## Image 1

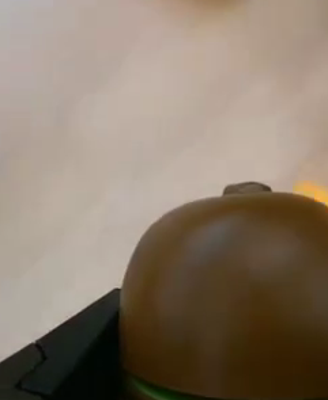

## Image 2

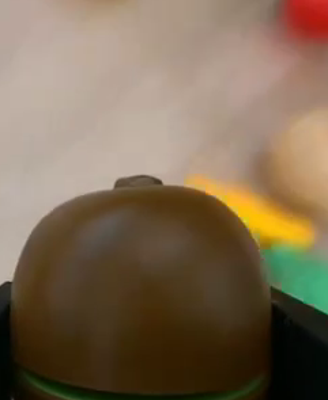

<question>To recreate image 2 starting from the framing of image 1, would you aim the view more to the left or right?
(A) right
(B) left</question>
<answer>A</answer>
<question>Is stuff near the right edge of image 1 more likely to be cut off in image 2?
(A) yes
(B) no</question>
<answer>B</answer>
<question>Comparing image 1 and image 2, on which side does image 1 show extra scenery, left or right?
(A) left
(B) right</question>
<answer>A</answer>
